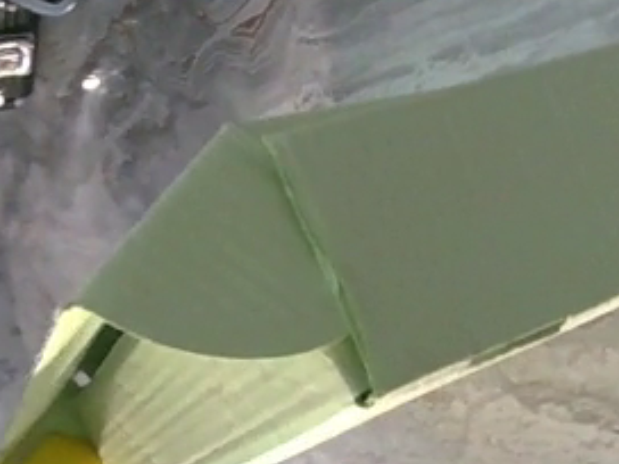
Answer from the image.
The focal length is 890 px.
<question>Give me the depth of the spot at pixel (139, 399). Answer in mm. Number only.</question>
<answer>196</answer>
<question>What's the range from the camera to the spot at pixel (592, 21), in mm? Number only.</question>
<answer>205</answer>
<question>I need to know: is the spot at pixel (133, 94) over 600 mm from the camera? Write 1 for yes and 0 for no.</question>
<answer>0</answer>
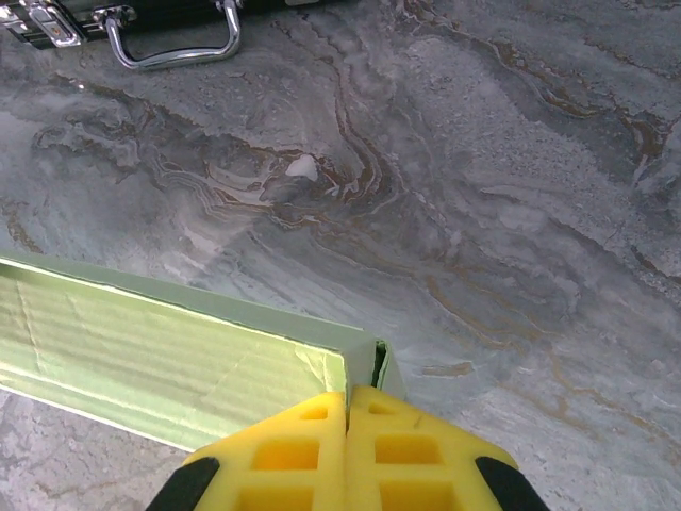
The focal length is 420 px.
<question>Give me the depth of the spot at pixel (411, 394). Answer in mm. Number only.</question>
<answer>203</answer>
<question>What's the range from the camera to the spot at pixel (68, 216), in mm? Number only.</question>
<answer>285</answer>
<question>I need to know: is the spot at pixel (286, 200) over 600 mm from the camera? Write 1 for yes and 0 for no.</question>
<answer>0</answer>
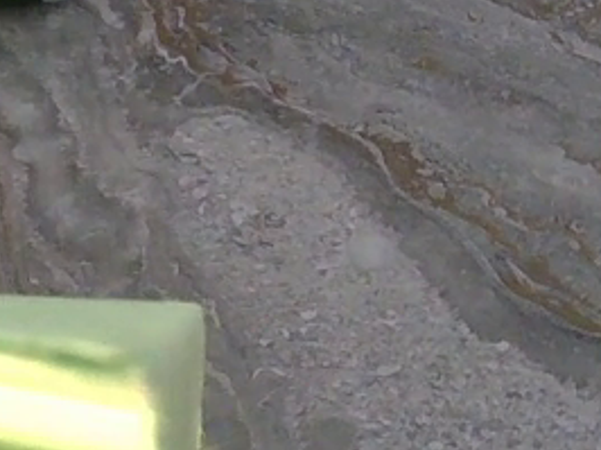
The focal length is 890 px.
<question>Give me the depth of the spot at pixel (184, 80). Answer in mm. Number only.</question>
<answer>264</answer>
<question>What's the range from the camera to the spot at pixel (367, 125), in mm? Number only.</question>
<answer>262</answer>
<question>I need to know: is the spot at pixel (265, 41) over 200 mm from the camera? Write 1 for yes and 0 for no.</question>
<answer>1</answer>
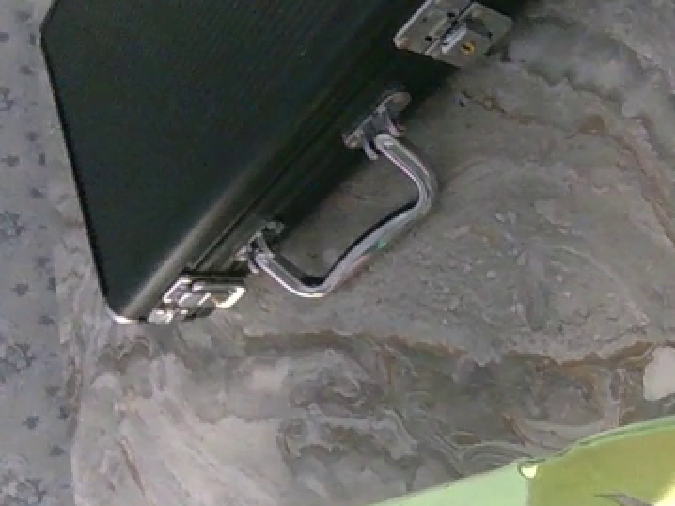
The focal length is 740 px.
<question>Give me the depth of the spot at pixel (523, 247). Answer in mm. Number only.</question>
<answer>276</answer>
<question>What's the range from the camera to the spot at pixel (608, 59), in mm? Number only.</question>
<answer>252</answer>
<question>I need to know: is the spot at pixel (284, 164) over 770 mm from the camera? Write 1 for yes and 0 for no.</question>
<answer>0</answer>
